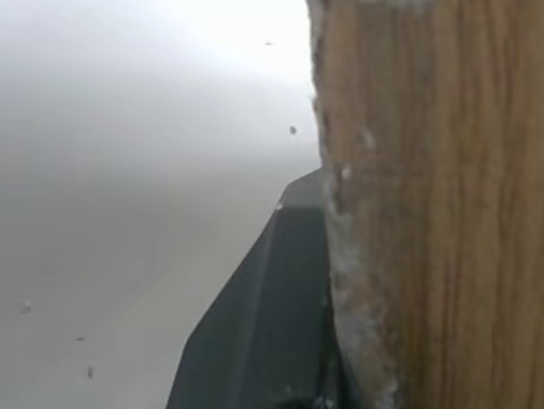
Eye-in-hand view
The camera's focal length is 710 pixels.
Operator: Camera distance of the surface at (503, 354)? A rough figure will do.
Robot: 6 centimetres
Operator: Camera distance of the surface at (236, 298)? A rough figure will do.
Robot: 7 centimetres
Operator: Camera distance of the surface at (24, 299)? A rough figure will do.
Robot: 16 centimetres
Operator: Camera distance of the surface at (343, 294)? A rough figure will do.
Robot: 6 centimetres
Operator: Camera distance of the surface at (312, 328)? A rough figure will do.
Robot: 7 centimetres
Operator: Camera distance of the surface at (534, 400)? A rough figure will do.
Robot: 6 centimetres
